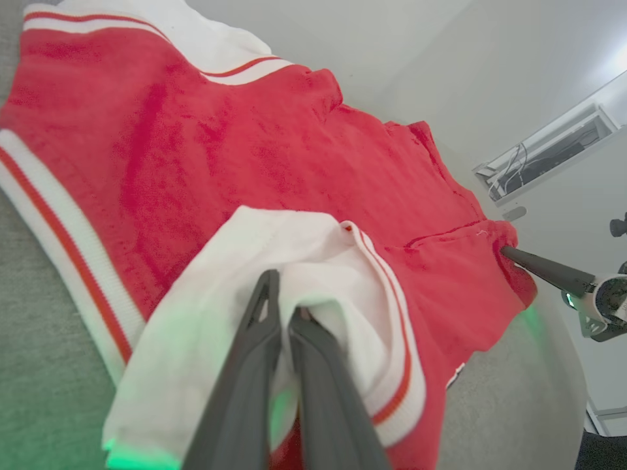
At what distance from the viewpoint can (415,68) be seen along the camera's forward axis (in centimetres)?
60.4

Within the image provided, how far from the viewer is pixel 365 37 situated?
1.643ft

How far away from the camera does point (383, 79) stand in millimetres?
596

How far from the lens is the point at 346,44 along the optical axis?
1.642 ft

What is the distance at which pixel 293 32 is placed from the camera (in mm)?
447

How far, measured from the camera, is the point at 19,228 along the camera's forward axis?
0.102 m

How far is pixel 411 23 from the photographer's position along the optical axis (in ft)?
1.677
